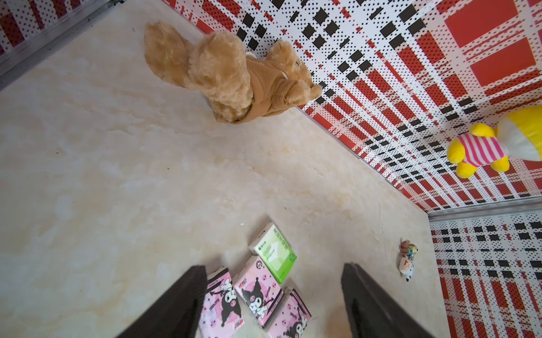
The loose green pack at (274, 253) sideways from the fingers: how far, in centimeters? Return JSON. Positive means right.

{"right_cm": 0.3}

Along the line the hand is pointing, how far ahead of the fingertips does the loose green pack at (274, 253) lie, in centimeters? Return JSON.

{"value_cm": 15.6}

